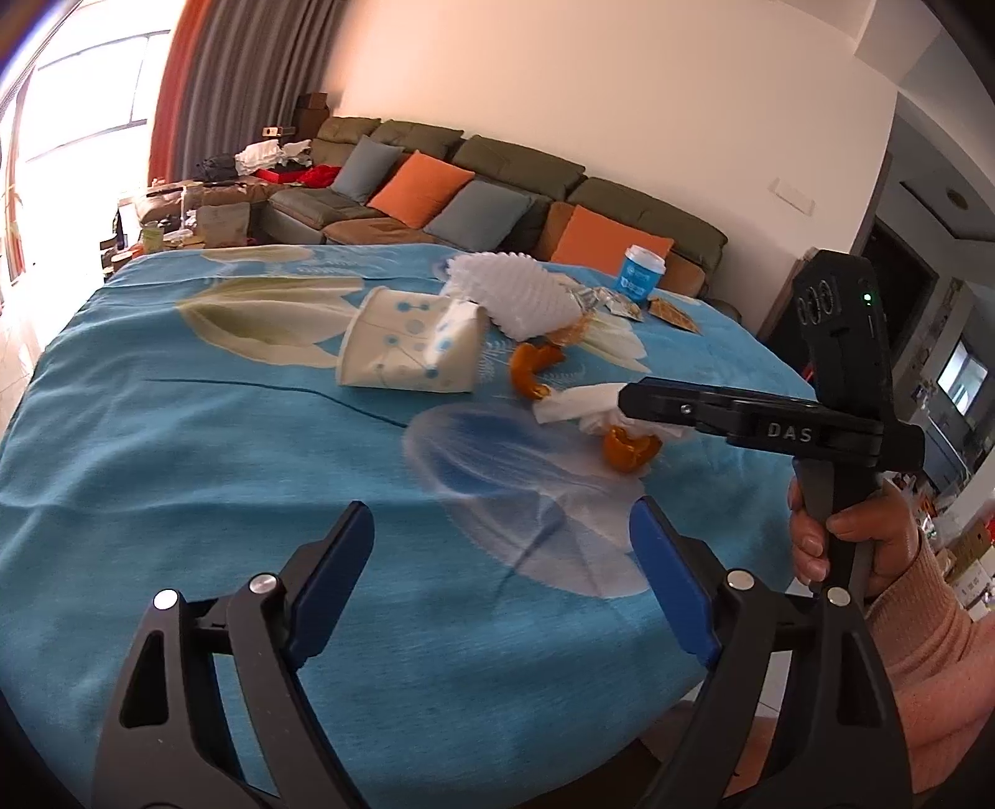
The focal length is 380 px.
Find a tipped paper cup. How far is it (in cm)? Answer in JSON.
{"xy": [411, 349], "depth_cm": 19.5}
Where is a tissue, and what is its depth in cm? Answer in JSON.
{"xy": [576, 402], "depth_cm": 21.7}
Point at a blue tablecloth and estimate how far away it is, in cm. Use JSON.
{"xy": [187, 448], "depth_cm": 12.4}
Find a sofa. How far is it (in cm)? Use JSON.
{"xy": [520, 164], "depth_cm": 154.7}
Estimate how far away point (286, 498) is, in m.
0.13
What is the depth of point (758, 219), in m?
1.26
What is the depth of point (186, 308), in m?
0.18
